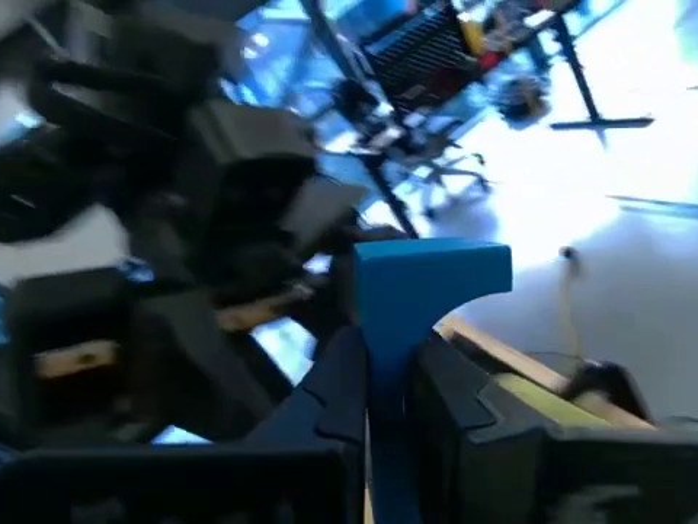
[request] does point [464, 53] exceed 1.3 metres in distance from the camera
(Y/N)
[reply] Y.
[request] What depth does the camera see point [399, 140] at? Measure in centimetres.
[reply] 226.5 centimetres.
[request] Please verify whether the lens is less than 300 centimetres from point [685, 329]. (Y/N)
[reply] Y.
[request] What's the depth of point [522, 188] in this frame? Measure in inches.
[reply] 112.3 inches.
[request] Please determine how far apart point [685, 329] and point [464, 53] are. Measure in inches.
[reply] 55.9 inches.
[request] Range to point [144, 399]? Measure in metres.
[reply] 0.191 metres.
